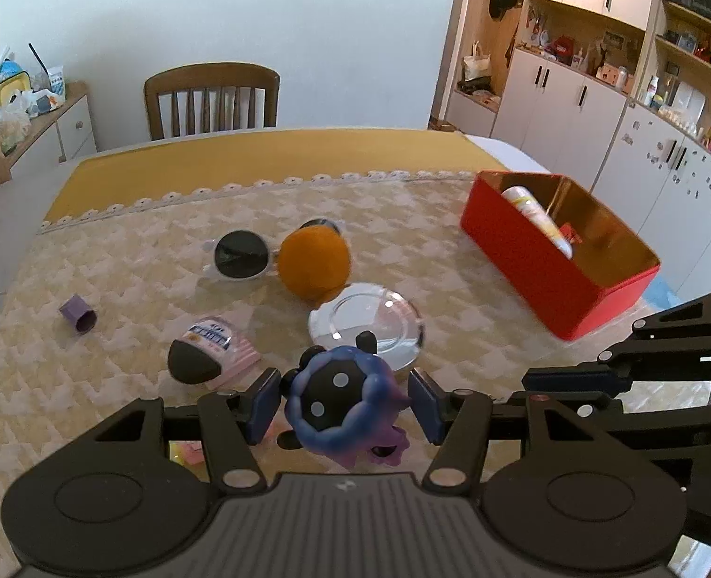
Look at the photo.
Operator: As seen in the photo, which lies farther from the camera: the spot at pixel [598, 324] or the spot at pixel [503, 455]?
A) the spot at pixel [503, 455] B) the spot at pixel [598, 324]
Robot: B)
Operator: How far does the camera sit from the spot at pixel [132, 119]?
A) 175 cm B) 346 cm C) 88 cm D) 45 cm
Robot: C)
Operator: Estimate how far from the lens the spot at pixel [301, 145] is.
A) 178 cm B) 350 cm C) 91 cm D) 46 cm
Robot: D)
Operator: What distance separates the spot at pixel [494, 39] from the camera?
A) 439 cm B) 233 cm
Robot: B)
